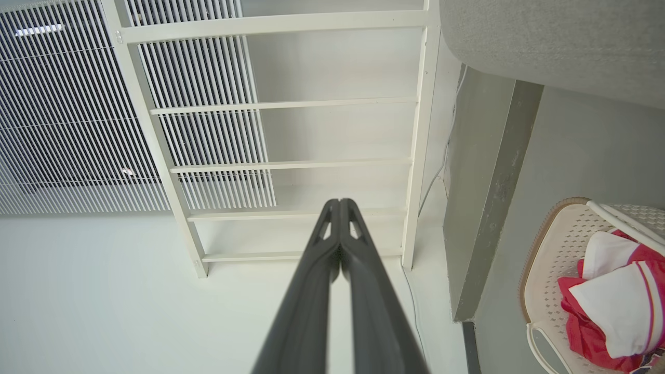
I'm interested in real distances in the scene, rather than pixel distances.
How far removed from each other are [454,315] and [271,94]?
1107 millimetres

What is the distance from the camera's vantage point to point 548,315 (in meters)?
0.470

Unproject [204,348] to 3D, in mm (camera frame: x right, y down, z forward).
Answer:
(-497, 631, 948)

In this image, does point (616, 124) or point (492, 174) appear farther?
point (492, 174)

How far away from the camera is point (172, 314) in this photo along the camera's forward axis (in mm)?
995

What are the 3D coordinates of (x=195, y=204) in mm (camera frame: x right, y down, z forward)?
(-539, 81, 974)

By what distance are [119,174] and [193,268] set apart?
0.511m

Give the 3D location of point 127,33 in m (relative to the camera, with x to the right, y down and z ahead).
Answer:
(-0.576, -0.417, 0.674)

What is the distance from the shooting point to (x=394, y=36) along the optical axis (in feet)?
2.919

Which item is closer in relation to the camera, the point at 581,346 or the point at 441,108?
the point at 581,346

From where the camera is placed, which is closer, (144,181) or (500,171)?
(500,171)

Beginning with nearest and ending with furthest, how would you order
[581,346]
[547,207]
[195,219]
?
[581,346] → [547,207] → [195,219]

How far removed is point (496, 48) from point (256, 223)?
1.018 meters

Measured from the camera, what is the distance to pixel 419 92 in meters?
0.746

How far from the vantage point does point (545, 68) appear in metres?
0.225

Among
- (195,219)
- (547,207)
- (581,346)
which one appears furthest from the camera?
(195,219)

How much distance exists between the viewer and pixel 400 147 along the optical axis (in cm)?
107.8

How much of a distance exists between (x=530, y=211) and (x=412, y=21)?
0.585m

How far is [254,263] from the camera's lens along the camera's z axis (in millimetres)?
1060

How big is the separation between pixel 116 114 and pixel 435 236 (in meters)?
1.338

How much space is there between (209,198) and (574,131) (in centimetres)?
108.4

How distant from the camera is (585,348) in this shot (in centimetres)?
40.5

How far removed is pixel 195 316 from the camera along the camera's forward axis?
0.990m
